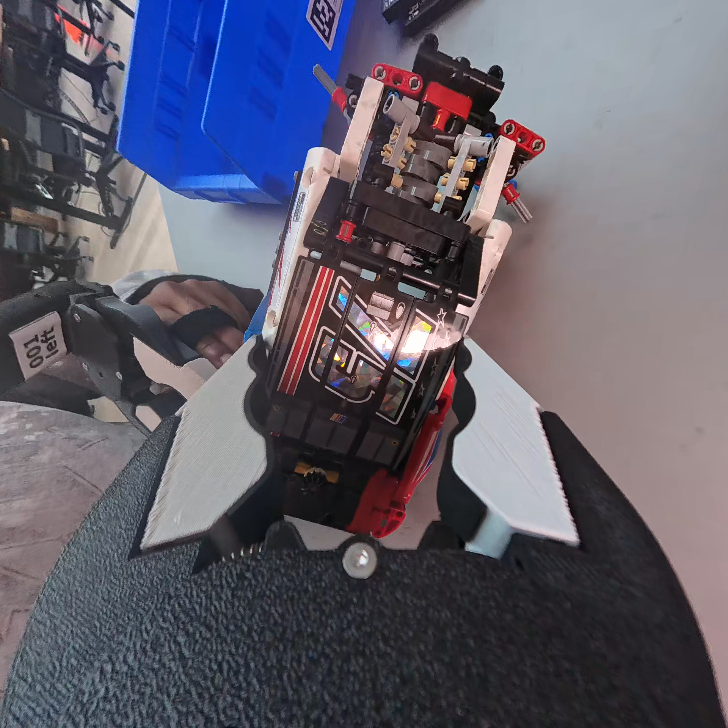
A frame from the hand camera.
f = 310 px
Q1. Say the depth of the blue bin at column 220, row 98. [m]
A1. About 0.203 meters from the camera.

Q2. Please determine how far apart the car at column 366, row 342 and the blue bin at column 220, row 98 are. [m]
A2. approx 0.210 meters

Q3. depth from camera for the car at column 366, row 342
[m]
A3. Its depth is about 0.122 meters.

Q4. Camera distance of the spot at column 226, row 337? [m]
A4. It's 0.213 meters away.

Q5. I want the one farther from the camera, the spot at column 702, row 110 or the spot at column 108, row 85.
A5. My answer is the spot at column 108, row 85.

Q6. What is the distance between the camera and the spot at column 198, row 465? [m]
A6. Somewhere near 0.072 meters.

